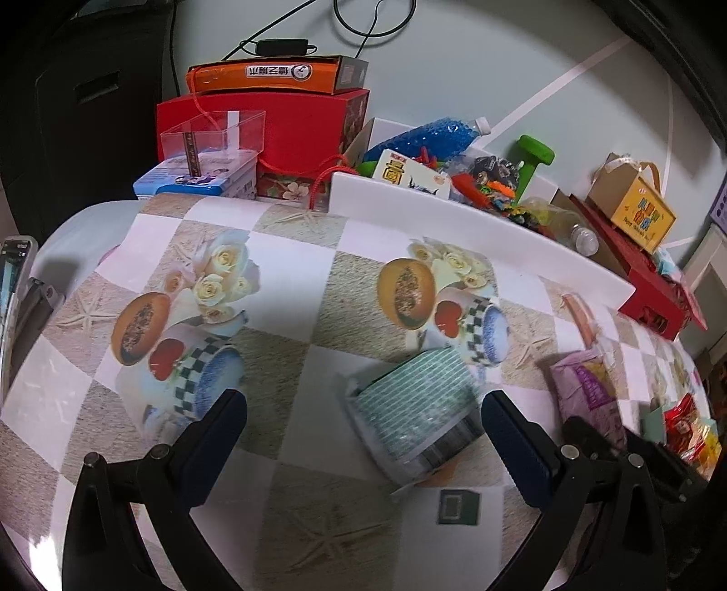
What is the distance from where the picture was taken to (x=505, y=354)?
170mm

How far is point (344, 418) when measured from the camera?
0.432 feet

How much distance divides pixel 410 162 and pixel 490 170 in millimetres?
171

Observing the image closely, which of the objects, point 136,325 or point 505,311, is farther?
point 505,311

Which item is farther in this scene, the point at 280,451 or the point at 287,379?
the point at 287,379

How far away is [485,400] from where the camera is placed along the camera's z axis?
0.106 m

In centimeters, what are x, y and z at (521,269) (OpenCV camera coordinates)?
(14.7, -4.0, 22.6)

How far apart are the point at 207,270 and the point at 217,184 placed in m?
0.142

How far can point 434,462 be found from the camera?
10.3cm

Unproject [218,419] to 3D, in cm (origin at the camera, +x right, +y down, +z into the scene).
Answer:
(-4.9, 3.7, 8.2)

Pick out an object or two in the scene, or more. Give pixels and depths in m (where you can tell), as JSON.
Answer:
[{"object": "clear plastic box", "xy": [214, 137]}, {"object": "green-and-white striped snack packet", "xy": [414, 409], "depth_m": 0.114}]

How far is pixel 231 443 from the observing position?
89 millimetres

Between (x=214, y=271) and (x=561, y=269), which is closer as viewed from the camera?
(x=214, y=271)

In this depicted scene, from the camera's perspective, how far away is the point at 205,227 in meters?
0.174

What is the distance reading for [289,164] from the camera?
1.045ft

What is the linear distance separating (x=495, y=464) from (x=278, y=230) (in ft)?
0.664

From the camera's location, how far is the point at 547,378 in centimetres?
16.7
